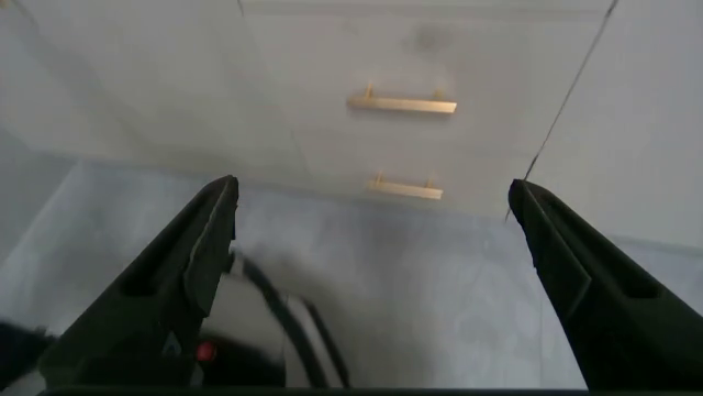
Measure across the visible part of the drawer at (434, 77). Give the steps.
Real size: about 37.9 cm
Edges: (268, 68), (569, 86)
Size in pixels = sqrt((569 - 268)^2 + (86 - 68)^2) = 302 px
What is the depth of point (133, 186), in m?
1.004
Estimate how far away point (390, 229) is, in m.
0.835
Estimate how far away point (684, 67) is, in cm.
35.8
